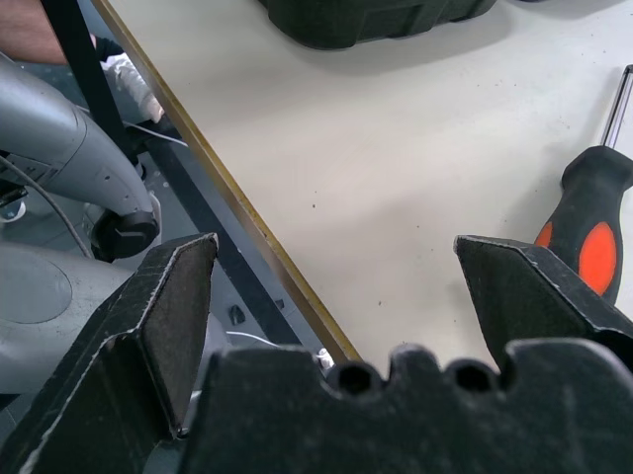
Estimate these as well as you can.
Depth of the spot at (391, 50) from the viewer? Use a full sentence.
The spot at (391, 50) sits 183 millimeters from the camera.
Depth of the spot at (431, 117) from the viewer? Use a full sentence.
The spot at (431, 117) sits 166 millimeters from the camera.
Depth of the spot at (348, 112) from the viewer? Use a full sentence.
The spot at (348, 112) sits 161 millimeters from the camera.
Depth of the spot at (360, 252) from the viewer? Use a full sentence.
The spot at (360, 252) sits 129 millimeters from the camera.
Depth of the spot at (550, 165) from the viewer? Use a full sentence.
The spot at (550, 165) sits 156 millimeters from the camera.
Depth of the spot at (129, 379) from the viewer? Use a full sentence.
The spot at (129, 379) sits 61 millimeters from the camera.
